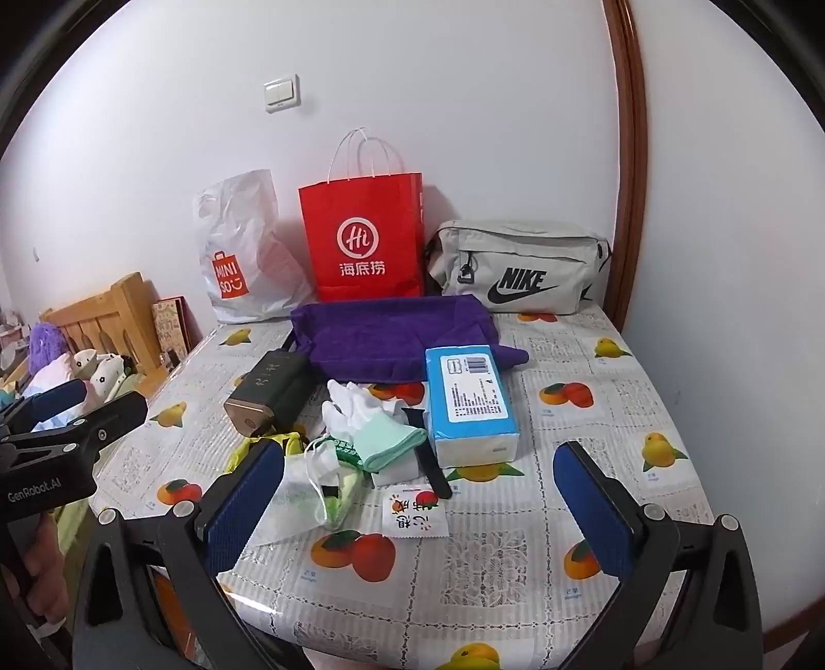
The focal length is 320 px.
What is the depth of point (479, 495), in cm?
30.6
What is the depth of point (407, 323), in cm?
60.0
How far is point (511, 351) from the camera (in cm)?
45.5
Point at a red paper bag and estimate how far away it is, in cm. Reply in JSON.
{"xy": [365, 229], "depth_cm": 57.5}
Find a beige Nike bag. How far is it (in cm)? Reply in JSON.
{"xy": [516, 266], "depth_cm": 57.3}
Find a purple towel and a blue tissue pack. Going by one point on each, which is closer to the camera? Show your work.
Purple towel: at (356, 340), depth ≈ 55.9 cm
Blue tissue pack: at (471, 422), depth ≈ 32.0 cm
Depths: 32.0 < 55.9
Closer to the camera: blue tissue pack
